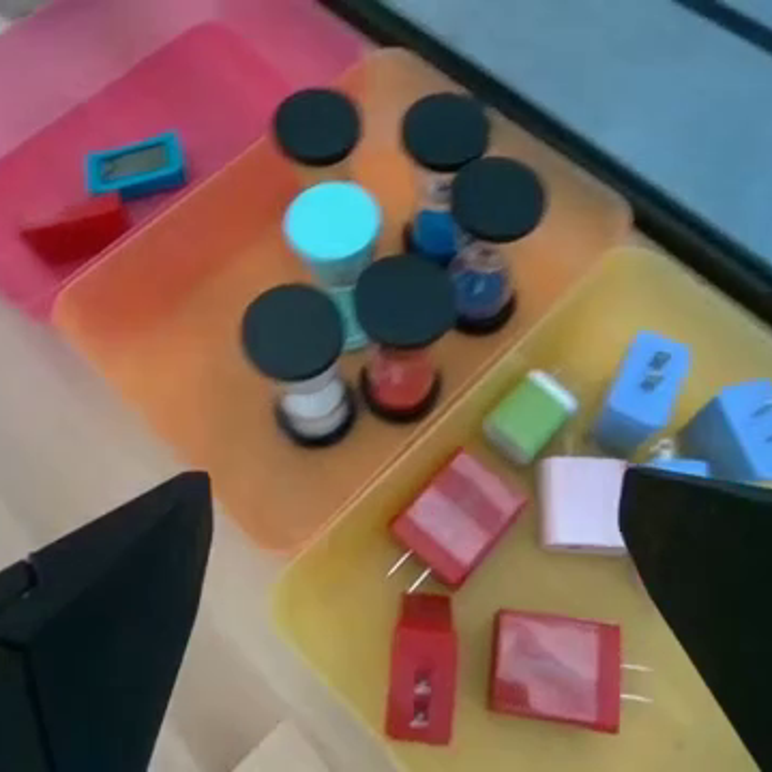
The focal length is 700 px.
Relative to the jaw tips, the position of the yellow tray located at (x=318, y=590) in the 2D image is lower.
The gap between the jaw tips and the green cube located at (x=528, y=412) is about 10.1 inches.
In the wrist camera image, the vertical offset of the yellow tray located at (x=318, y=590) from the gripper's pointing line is 6.6 inches down.
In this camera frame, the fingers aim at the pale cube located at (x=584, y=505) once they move down.
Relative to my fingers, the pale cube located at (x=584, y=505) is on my right.
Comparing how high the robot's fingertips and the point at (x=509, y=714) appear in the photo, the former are higher.
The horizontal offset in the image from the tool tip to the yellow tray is 1.3 inches to the left.
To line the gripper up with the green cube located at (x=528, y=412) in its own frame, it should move 2.9 inches to the right and 3.2 inches down.
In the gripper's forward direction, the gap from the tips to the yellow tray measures 7.9 inches.
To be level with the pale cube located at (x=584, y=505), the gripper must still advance 7.9 inches.
